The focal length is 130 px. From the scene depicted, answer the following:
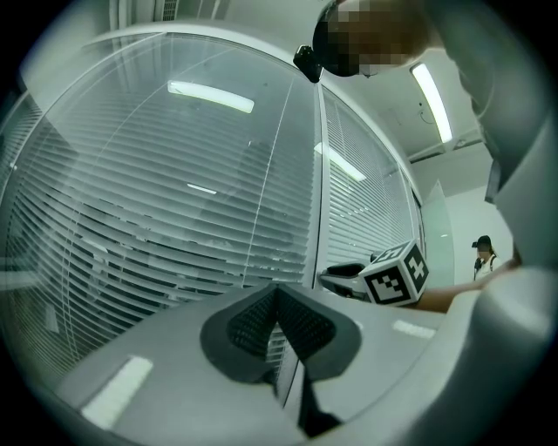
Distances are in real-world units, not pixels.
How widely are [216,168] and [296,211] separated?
21.9 cm

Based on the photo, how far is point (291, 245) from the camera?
0.32 m

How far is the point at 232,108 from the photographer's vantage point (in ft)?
1.01

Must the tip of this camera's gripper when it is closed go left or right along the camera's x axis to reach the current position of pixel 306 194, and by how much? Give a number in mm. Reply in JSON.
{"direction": "right", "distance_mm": 70}

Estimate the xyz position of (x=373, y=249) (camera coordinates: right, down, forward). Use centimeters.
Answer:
(41.1, 12.1, 49.6)

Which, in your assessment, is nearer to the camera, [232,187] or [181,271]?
[181,271]

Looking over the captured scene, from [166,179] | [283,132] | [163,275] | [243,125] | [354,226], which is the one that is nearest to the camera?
[163,275]

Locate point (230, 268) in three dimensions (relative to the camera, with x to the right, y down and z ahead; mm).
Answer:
(-96, 92, 242)

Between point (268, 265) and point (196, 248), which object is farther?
point (268, 265)

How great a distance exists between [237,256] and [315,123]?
1.923 feet

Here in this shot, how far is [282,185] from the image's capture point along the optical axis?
335mm

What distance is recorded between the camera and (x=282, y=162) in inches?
13.80

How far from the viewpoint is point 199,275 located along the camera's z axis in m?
0.21

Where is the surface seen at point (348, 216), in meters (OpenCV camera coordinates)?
(0.253, -0.020, 0.450)

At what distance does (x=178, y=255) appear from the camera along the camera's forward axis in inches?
7.92

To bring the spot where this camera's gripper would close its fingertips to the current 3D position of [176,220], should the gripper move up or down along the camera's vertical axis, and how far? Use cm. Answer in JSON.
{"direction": "up", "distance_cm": 5.5}

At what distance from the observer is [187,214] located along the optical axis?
22.2cm

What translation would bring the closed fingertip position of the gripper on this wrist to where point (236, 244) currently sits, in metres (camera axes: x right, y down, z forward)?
(-0.094, -0.008, 0.147)

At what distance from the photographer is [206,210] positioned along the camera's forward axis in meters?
0.24

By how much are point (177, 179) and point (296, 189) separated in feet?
0.93

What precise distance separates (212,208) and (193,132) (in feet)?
0.66

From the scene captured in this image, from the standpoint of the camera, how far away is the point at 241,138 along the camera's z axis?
30.3 centimetres

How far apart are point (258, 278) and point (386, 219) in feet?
2.44

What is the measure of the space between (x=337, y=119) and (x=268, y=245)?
80.5cm

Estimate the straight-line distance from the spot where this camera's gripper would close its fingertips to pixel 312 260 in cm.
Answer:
22.0

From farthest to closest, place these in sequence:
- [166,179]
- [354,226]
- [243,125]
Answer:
[354,226]
[243,125]
[166,179]

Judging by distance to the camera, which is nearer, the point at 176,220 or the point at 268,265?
the point at 176,220
